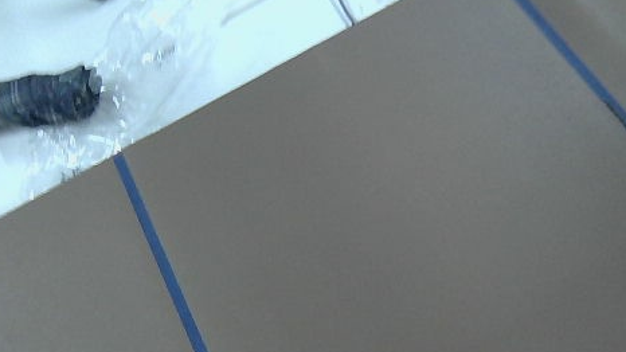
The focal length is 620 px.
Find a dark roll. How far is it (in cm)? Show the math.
Pixel: (16, 98)
Edge pixels: (17, 78), (25, 126)
Span in pixels = √((25 - 17)² + (126 - 78)²) = 49 px
True span ≈ 5.5 cm
Depth = focal length · true span / span in pixels = 620 · 5.5 / 49 = 69.6 cm
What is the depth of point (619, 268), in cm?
48.9
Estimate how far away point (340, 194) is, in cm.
54.3
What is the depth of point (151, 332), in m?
0.519
